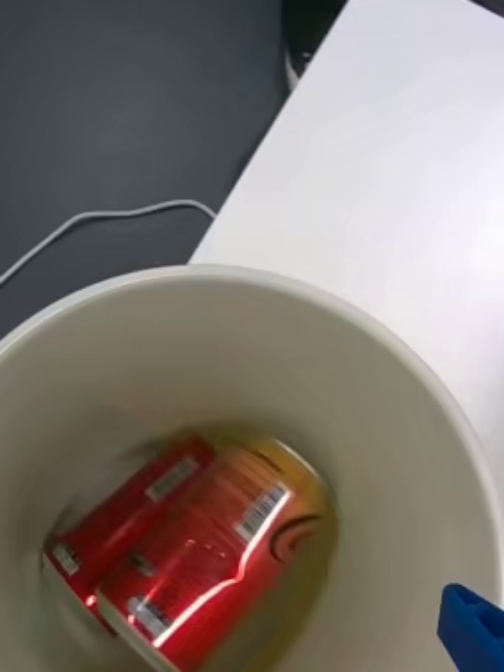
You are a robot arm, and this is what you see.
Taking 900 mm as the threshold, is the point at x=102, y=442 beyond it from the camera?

nope

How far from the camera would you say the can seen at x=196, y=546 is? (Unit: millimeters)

I'd say 340 mm.

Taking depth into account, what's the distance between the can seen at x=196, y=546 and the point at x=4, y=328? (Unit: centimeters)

Around 104.3 cm.

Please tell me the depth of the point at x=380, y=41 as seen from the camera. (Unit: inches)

Maybe 25.3 in.

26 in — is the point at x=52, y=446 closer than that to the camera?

yep

